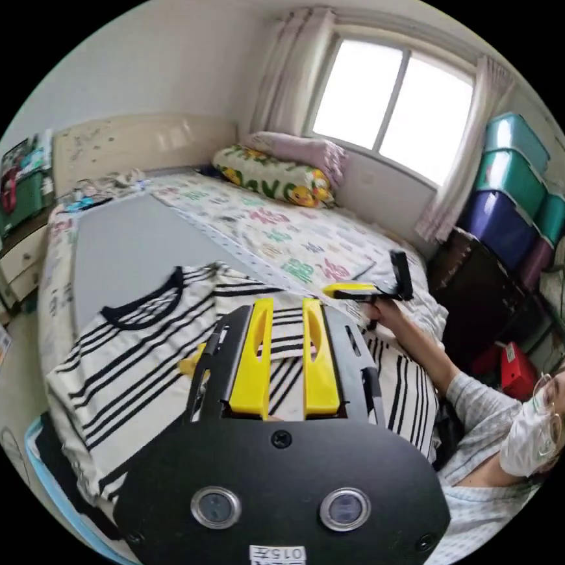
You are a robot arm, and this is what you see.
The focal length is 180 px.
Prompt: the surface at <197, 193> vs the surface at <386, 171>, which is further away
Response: the surface at <386, 171>

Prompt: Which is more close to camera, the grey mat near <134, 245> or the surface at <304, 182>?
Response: the grey mat near <134, 245>

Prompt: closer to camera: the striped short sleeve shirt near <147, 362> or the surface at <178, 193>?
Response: the striped short sleeve shirt near <147, 362>

